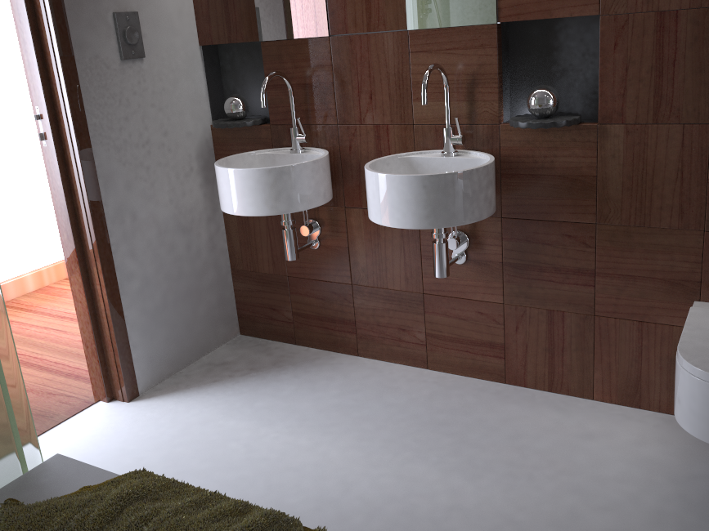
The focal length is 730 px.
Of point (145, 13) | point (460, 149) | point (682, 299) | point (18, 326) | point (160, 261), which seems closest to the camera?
point (682, 299)

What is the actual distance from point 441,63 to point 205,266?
4.35 ft

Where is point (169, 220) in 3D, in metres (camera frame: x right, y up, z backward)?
(-0.73, 0.18, -2.87)

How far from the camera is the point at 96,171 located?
8.38 feet

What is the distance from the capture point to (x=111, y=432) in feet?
8.48

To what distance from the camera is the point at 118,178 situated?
2.64 metres

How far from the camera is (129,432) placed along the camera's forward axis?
8.44 feet

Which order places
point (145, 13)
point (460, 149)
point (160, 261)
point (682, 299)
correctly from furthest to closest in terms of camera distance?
point (160, 261) → point (145, 13) → point (460, 149) → point (682, 299)

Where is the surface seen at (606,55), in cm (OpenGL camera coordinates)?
(75, 62, -213)

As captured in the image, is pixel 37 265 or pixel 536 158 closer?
pixel 536 158

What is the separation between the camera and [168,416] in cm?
266

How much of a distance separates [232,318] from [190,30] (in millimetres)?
1237

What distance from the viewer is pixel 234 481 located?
2.24m

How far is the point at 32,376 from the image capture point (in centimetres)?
307

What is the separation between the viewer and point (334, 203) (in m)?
2.81

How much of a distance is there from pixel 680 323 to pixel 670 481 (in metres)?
0.50

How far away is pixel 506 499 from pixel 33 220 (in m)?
3.20

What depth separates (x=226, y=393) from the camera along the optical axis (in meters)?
2.79

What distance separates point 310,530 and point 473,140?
1532 millimetres

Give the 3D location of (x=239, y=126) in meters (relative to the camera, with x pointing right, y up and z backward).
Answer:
(-0.45, 0.54, -2.83)

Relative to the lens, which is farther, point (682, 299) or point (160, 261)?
point (160, 261)

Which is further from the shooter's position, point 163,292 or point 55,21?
point 163,292

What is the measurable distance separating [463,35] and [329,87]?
559mm
